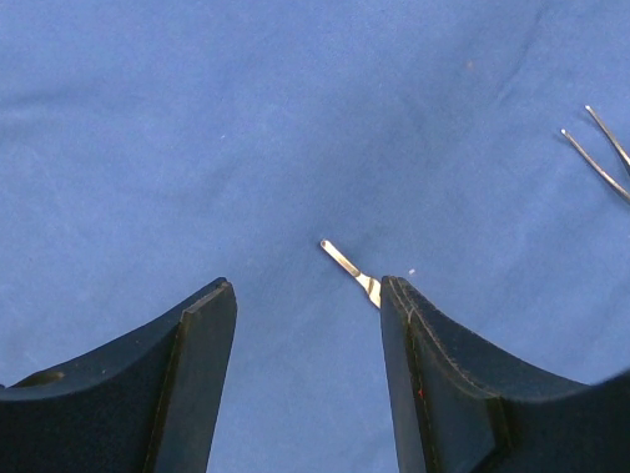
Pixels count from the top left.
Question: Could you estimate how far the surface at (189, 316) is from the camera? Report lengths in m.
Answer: 0.108m

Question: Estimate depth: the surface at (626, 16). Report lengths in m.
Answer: 0.213m

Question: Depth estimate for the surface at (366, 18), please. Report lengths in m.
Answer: 0.215m

